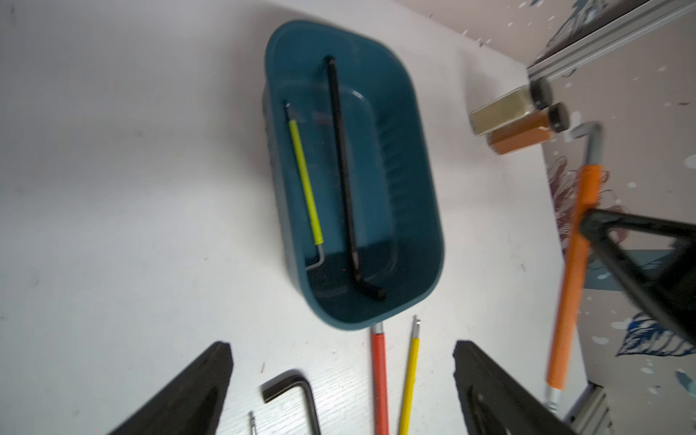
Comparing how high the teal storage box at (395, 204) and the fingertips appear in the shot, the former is higher.
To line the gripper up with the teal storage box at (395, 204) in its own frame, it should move 0.064 meters right and 0.040 meters down.
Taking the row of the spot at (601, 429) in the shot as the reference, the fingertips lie above it.
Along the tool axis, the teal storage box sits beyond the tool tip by 0.212 meters.
